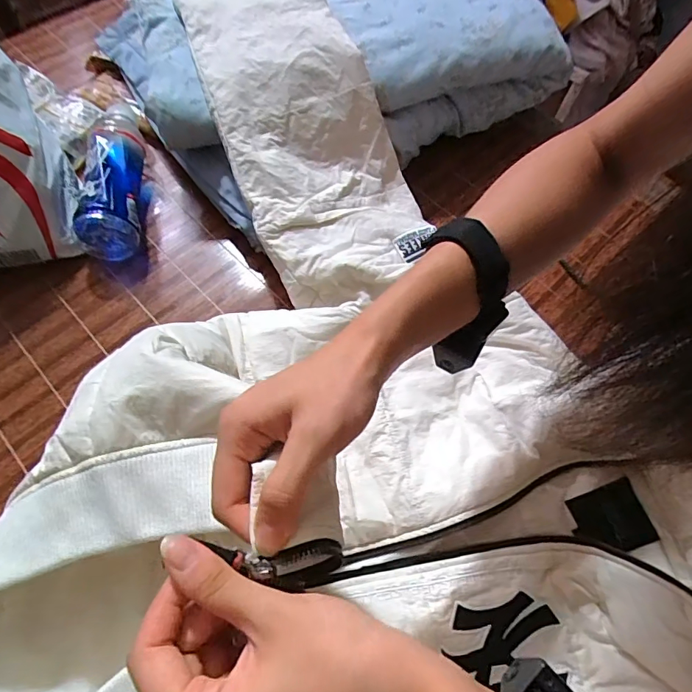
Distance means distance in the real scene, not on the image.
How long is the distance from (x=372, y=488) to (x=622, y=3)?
3.166 ft

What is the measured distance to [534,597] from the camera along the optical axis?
397 mm

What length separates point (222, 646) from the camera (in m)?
0.221

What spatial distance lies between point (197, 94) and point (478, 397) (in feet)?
1.475

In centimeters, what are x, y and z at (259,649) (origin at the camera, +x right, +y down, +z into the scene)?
(-3.6, 12.7, 19.6)

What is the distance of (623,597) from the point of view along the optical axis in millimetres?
376

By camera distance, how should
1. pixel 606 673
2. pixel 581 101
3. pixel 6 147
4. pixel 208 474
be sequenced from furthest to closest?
1. pixel 581 101
2. pixel 6 147
3. pixel 606 673
4. pixel 208 474

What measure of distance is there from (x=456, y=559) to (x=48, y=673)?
34.1 cm

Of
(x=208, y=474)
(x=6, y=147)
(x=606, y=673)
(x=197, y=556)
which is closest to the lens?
(x=197, y=556)

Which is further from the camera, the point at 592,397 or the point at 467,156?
the point at 467,156

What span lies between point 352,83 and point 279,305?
25.2 cm

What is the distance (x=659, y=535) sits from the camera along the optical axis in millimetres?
417

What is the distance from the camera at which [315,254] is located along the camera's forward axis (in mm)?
487

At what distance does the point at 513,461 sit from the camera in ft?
1.406

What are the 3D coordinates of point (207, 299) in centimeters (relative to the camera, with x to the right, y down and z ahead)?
(-16.1, -5.3, 54.0)

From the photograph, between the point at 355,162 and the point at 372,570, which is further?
the point at 355,162

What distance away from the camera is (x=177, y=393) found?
33.7cm

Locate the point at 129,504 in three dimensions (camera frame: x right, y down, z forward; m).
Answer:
(-0.153, 0.112, 0.330)

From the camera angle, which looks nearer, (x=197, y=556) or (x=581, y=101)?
(x=197, y=556)

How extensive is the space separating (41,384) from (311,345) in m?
0.289

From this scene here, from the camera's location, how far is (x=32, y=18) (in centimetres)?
115.6

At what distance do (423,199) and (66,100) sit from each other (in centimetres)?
50.2

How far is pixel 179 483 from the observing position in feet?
1.088
